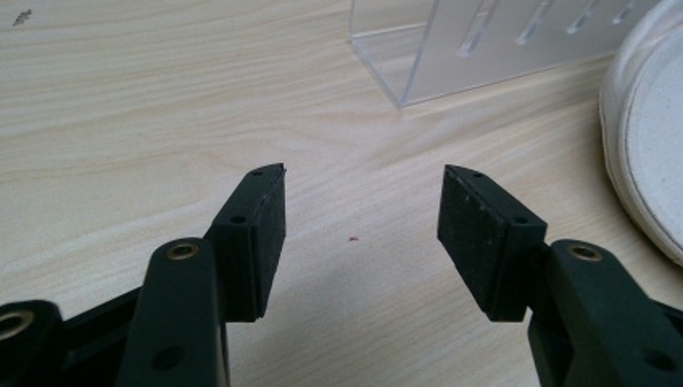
### How far does the camera sit from the spot at pixel (247, 137)?
162 millimeters

### How far does the camera sit from the spot at pixel (33, 79)?
166 millimeters

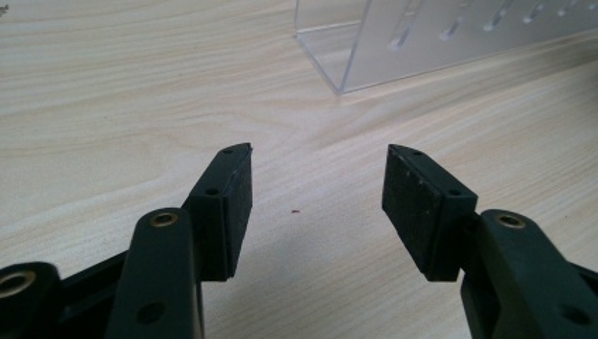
### How far does the camera sit from the spot at pixel (571, 144)?
189 millimeters

### How far does the camera sit from the spot at pixel (76, 106)?
154 millimeters

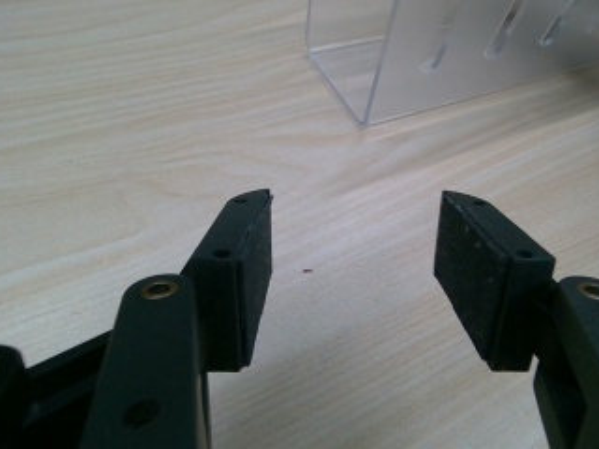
### How far does the camera sit from the spot at pixel (236, 146)?
182 millimeters

### How far does the camera sit from the spot at pixel (470, 427)?
122 millimeters

